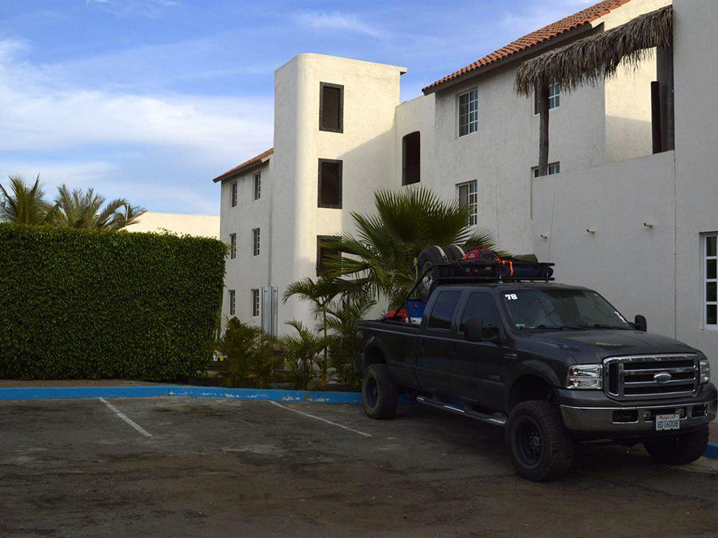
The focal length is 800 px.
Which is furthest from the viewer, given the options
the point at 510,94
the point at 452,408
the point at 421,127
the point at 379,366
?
the point at 421,127

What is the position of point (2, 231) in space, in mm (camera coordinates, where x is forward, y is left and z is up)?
(14584, 6444, 672)

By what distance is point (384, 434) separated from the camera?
10714 mm

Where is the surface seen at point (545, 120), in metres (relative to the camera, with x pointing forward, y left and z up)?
(15.10, -3.54, 2.80)

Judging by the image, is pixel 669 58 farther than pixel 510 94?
No

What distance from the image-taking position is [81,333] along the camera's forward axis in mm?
15139

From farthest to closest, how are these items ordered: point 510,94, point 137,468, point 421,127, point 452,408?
1. point 421,127
2. point 510,94
3. point 452,408
4. point 137,468

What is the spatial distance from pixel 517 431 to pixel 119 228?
20.8 meters

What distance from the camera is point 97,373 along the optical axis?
15409 mm

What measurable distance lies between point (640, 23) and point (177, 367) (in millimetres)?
10552

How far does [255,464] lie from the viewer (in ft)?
28.0

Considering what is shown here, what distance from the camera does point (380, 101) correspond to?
28.9 m

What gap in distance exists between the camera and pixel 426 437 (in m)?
10.5

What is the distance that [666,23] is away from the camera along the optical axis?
1232 centimetres

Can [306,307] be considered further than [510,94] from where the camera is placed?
Yes

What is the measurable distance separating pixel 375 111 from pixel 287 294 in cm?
1527

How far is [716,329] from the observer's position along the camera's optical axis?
447 inches

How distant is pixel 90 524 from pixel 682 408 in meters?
5.56

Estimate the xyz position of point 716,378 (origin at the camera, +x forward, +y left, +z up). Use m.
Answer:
(11.19, -5.04, -1.54)

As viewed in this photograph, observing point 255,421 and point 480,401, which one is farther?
point 255,421

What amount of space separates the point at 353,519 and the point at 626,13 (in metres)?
15.9

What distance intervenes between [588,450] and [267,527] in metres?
5.10

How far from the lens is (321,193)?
1109 inches
